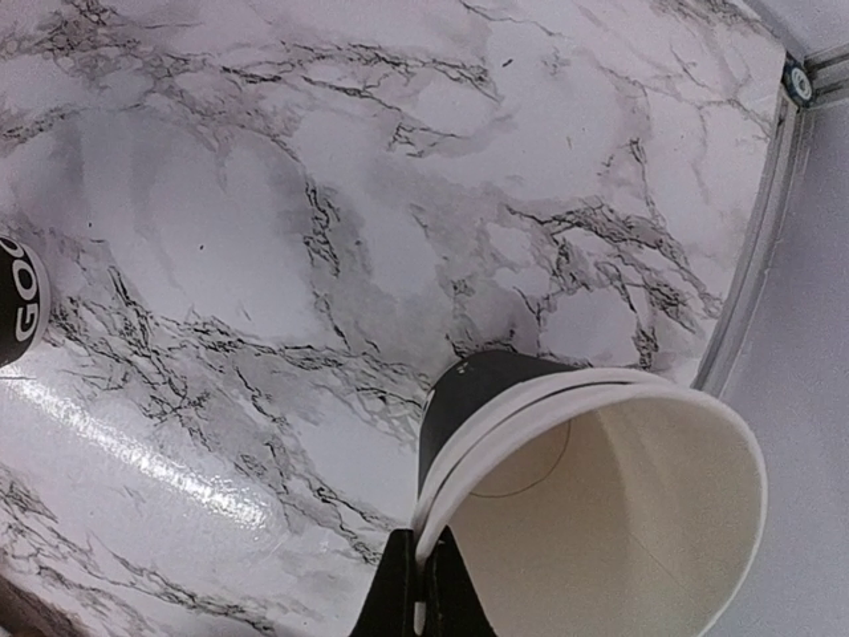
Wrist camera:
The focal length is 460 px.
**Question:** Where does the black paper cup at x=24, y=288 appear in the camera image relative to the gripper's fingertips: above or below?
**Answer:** Above

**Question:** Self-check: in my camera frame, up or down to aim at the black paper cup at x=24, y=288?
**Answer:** up

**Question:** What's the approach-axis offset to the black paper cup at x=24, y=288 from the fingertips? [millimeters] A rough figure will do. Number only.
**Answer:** 85

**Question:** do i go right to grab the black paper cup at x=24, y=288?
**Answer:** No

